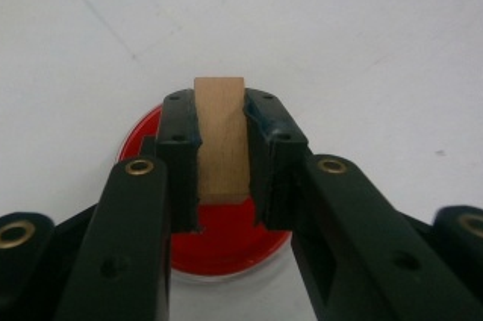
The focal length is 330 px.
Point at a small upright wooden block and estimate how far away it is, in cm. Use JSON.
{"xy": [220, 140], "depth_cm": 10.3}
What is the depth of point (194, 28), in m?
0.181
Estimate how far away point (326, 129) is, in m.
0.151
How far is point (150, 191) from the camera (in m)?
0.070
